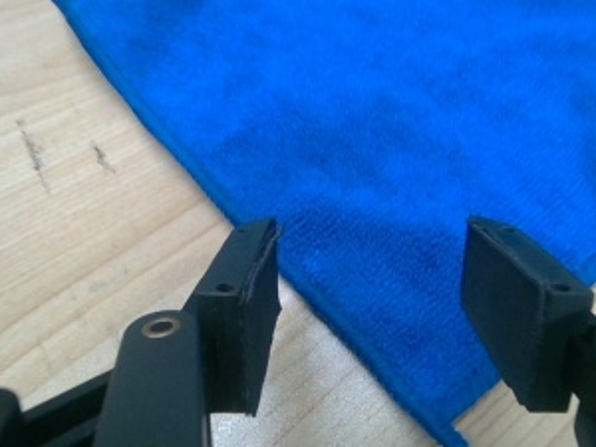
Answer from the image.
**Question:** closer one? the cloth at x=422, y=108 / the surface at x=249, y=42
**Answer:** cloth at x=422, y=108

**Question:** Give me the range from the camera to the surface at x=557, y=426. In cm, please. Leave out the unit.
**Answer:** 10.3

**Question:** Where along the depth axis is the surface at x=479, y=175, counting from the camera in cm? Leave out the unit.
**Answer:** 14.1

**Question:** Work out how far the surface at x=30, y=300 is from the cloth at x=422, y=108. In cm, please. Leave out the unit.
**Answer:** 14.5

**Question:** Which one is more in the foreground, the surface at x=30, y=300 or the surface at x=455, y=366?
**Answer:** surface at x=455, y=366

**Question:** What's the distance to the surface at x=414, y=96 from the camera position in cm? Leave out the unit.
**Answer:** 16.0

